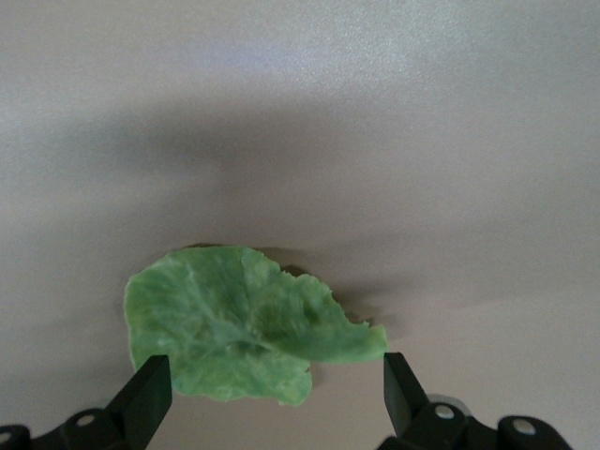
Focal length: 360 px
fingertip plane to the lettuce at [241, 334] (centimeters) = 4
the lettuce at [241, 334] L/R = left
